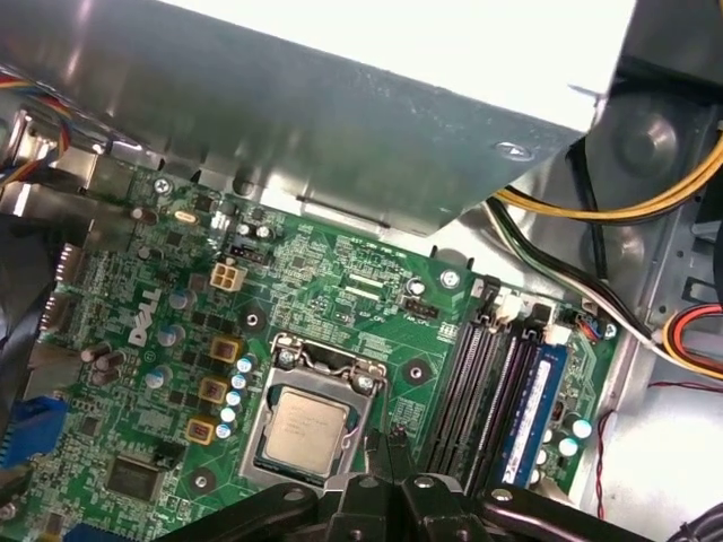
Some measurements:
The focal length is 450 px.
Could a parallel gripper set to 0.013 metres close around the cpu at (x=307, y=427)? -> No.
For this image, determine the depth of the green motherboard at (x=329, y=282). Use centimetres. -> Roughly 19.8 centimetres.
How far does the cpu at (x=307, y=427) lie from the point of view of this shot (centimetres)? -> 19.2 centimetres from the camera.
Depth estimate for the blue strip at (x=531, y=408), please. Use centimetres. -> I'd say 17.6 centimetres.
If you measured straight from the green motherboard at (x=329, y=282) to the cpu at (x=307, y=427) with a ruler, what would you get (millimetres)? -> They're about 63 millimetres apart.
